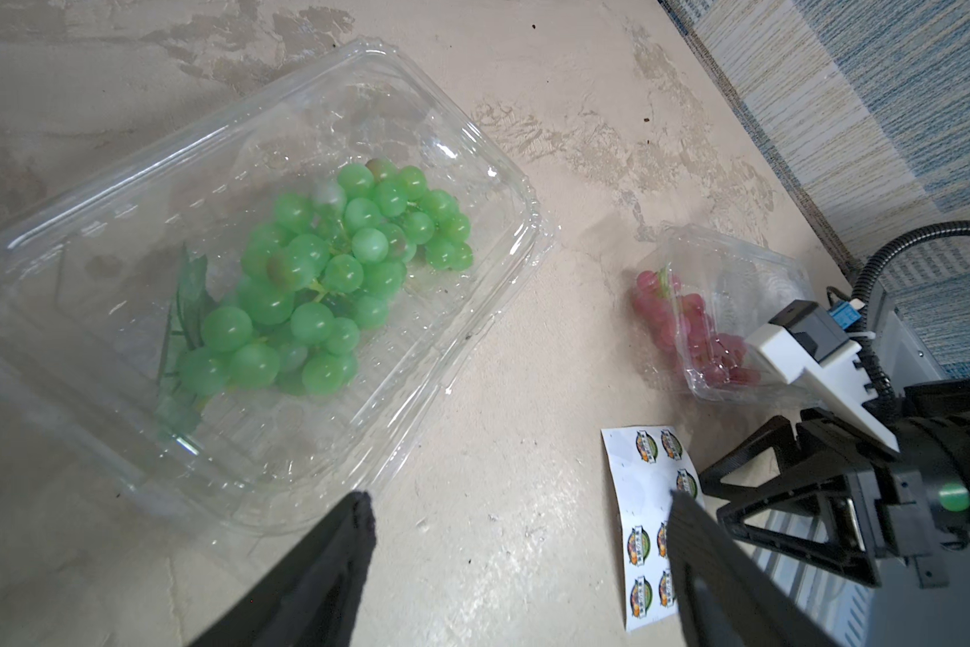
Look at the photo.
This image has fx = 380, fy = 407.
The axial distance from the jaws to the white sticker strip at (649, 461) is 14.3 cm.
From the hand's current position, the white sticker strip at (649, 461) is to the right.
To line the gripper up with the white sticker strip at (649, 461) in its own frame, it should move 9.5 cm right and 14.7 cm down.
